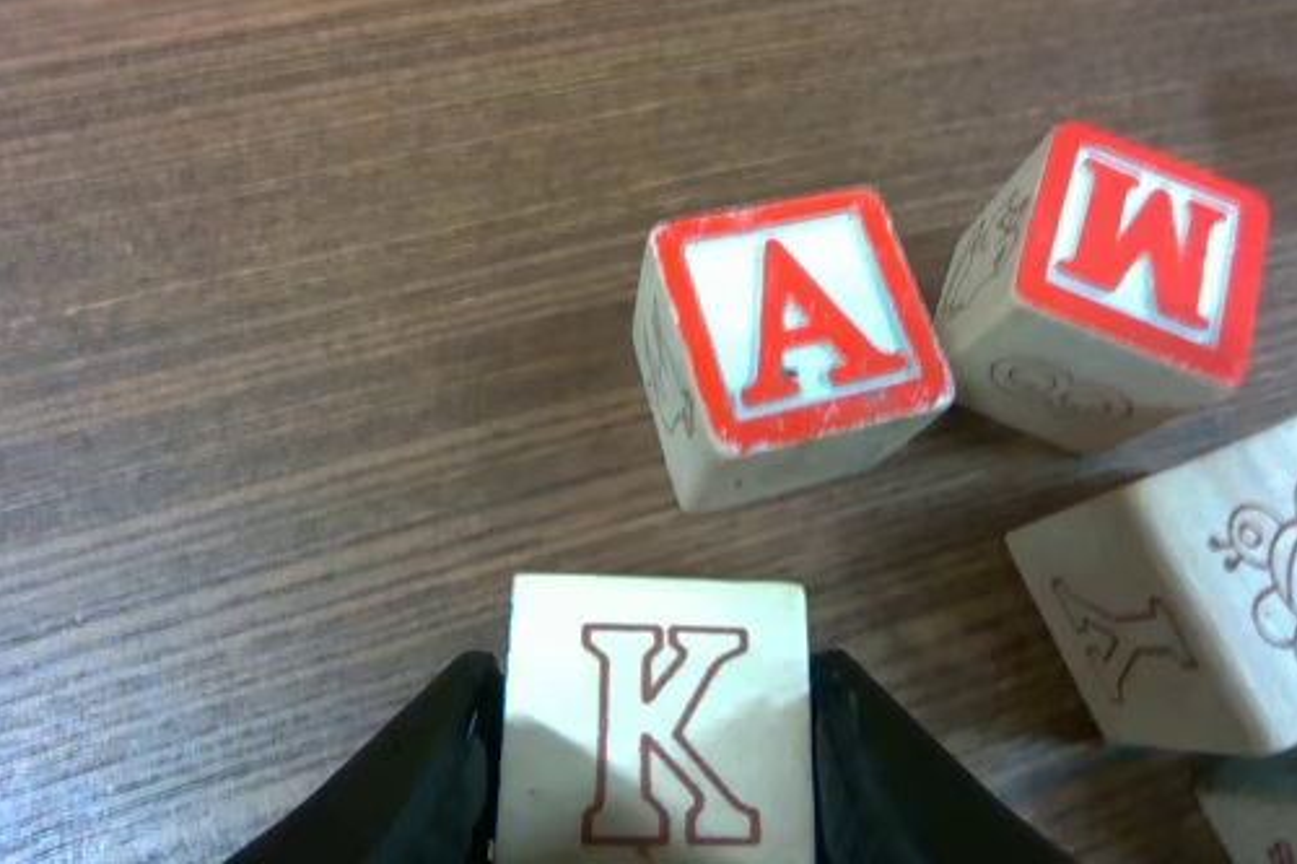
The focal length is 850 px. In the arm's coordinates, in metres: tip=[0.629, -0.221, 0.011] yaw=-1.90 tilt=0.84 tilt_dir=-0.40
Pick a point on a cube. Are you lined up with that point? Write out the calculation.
Cube: at (1243, 608)
Where the gripper would land, going straight down: (652, 696)
Gap right in the picture ~ 0.063 m
Gap up in the picture ~ 0.009 m
Picture right, in the arm's axes = (cos(yaw), sin(yaw)) = (cos(-1.90), sin(-1.90)) = (-0.323, -0.946)
Picture up, in the arm's axes = (-sin(yaw), cos(yaw)) = (0.946, -0.323)
Move = gap right * picture right + gap up * picture up = 0.063 * (-0.323, -0.946) + 0.009 * (0.946, -0.323) = (-0.012, -0.063) m
Goal = tip + move = (0.629, -0.221) + (-0.012, -0.063) = (0.617, -0.284) m
Distance to move = sqrt((-0.012)**2 + (-0.063)**2) = 0.064 m
Lined up (within 0.02 m)? 0.064 >= 0.02, so no
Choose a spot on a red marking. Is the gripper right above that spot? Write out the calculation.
Red marking: at (922, 395)
Where the gripper would land, going straight down: (652, 696)
Gap right in the picture ~ 0.029 m
Gap up in the picture ~ 0.032 m
Picture right, in the arm's axes = (cos(yaw), sin(yaw)) = (cos(-1.90), sin(-1.90)) = (-0.323, -0.946)
Picture up, in the arm's axes = (-sin(yaw), cos(yaw)) = (0.946, -0.323)
Move = gap right * picture right + gap up * picture up = 0.029 * (-0.323, -0.946) + 0.032 * (0.946, -0.323) = (0.021, -0.038) m
Goal = tip + move = (0.629, -0.221) + (0.021, -0.038) = (0.650, -0.259) m
Distance to move = sqrt(0.021**2 + (-0.038)**2) = 0.043 m
Lined up (within 0.02 m)? 0.043 >= 0.02, so no
